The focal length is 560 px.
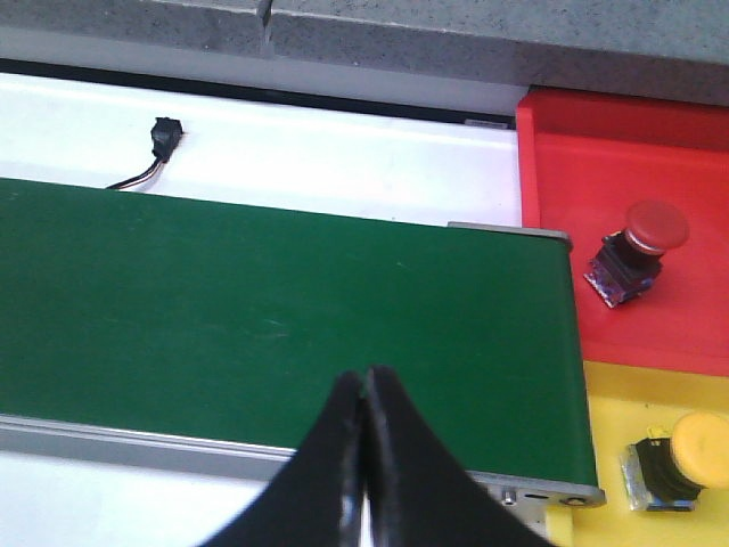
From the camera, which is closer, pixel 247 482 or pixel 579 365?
pixel 579 365

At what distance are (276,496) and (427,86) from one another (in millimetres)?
447

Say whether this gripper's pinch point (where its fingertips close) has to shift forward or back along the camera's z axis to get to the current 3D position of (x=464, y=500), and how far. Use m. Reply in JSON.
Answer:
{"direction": "back", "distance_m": 0.048}

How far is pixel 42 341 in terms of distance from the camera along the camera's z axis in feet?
0.974

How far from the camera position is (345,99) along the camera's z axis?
19.98 inches

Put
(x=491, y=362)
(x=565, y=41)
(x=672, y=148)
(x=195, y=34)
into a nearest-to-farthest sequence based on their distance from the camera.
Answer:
(x=491, y=362) → (x=565, y=41) → (x=195, y=34) → (x=672, y=148)

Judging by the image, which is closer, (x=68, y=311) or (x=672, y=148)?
(x=68, y=311)

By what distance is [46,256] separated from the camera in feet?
1.068

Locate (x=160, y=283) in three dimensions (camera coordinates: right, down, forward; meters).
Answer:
(-0.118, 0.012, 0.318)

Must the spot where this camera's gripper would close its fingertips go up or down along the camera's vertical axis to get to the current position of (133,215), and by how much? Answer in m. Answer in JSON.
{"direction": "up", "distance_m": 0.060}

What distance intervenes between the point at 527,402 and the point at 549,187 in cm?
22.8

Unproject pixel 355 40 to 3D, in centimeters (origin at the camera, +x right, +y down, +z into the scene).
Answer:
(-0.9, -17.2, 43.5)

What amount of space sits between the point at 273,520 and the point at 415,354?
9.32 inches

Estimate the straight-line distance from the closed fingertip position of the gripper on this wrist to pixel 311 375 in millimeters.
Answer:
178

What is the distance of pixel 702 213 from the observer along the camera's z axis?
44.9 centimetres

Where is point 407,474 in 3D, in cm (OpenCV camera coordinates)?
(0.5, 2.8, 7.5)

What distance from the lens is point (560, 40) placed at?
0.418 meters

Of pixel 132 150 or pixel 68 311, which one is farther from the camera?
pixel 132 150

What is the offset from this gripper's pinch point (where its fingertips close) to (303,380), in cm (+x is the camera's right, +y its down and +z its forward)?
(-3.4, 2.9, 17.2)

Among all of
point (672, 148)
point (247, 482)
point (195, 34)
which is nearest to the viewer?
point (247, 482)

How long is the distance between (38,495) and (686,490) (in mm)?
350

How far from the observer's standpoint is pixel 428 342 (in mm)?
303

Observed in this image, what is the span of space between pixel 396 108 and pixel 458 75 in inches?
2.86

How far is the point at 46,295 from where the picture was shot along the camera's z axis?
312 millimetres

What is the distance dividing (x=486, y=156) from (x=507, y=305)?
0.199m

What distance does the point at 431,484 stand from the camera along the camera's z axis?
73 mm

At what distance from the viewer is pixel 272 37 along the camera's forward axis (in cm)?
44.2
